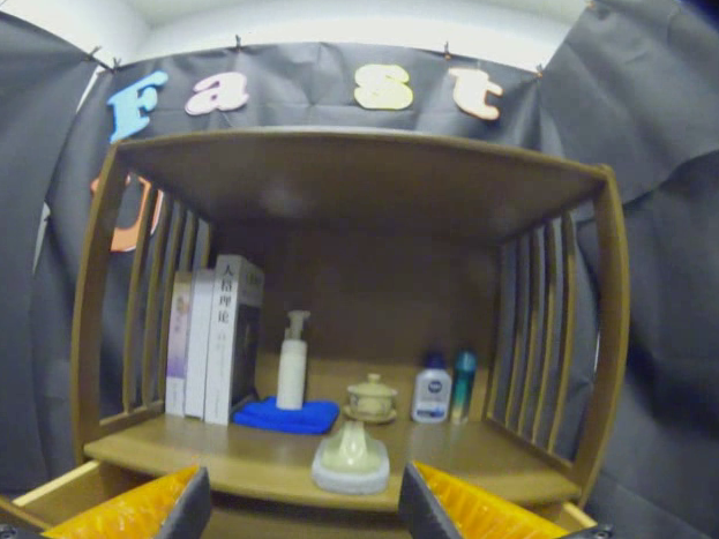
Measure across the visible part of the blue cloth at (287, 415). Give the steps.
True size ~ 14.5 cm
Edge pixels: (237, 412), (336, 418)
Size in pixels = sqrt((336 - 237)**2 + (418 - 412)**2) = 99 px
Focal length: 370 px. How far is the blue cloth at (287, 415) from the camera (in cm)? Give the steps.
Depth = focal length * true size / size in pixels = 370 * 14.5 / 99 = 54.2 cm
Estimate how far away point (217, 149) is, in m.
0.364
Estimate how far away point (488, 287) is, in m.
0.628
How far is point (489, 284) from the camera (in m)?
0.627
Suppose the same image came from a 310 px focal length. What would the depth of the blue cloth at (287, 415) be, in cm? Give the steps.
Depth = focal length * true size / size in pixels = 310 * 14.5 / 99 = 45.4 cm
